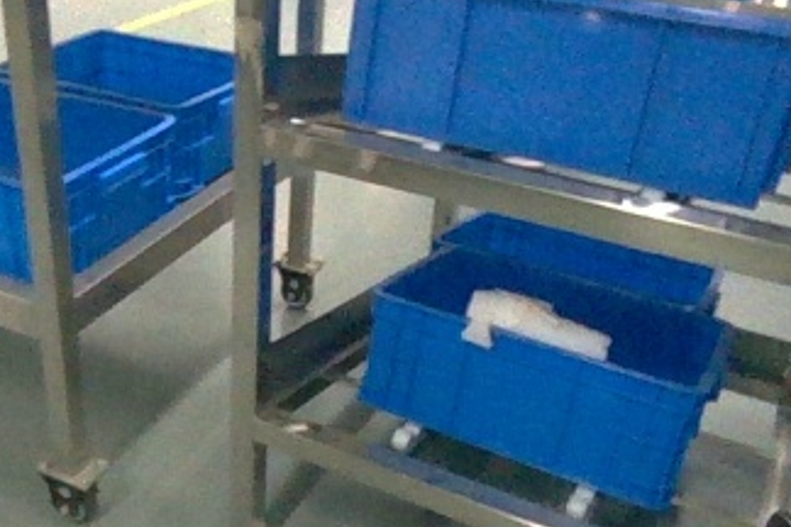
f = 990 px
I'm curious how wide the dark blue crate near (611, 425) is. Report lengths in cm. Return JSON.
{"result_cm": 40.9}
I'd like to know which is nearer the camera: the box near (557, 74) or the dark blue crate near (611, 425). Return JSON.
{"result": "box"}
